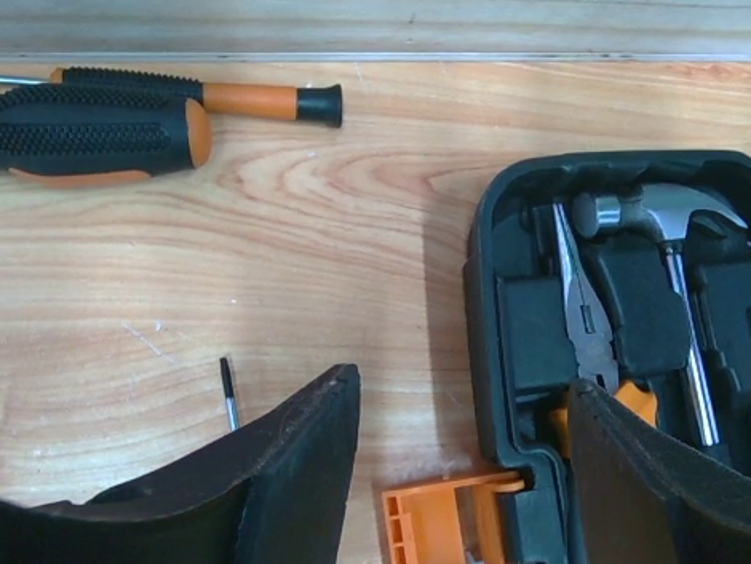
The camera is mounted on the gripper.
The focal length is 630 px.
<question>Which way should I jog the tool to line it up with the hammer, left or right?</question>
<answer>right</answer>
<question>Find the left/right offset of the screwdriver near x=63, y=136 relative to the tips of the gripper. (Unit: cm) Count right as positive.</question>
<answer>-12.0</answer>
<question>Distance from the jaw tips to the hammer along the approach axis? (Unit: cm)</question>
<answer>10.9</answer>
<question>what's the forward distance to the screwdriver near x=63, y=136 from the fingertips along the tool axis
(Unit: cm)</question>
<answer>7.2</answer>
<question>Which side of the fingers is the orange latch near x=435, y=560 on, and how far over? (Unit: cm) Use signs: + is right.</question>
<answer>-0.9</answer>
